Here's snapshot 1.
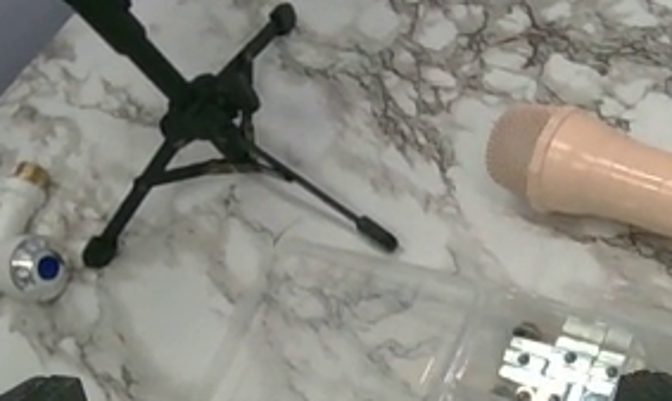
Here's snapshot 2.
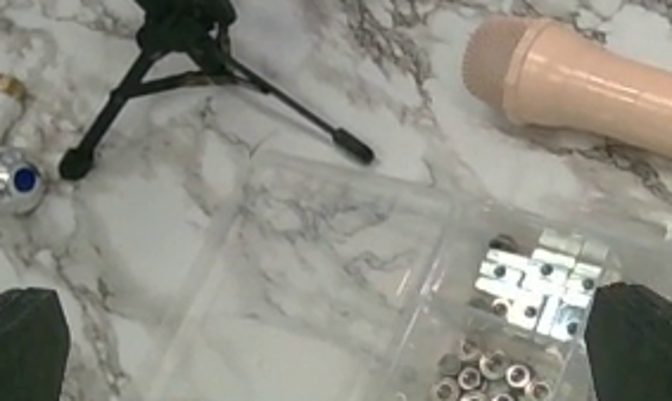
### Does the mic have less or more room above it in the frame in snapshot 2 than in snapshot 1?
Less

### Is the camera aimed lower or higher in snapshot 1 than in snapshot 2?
Higher

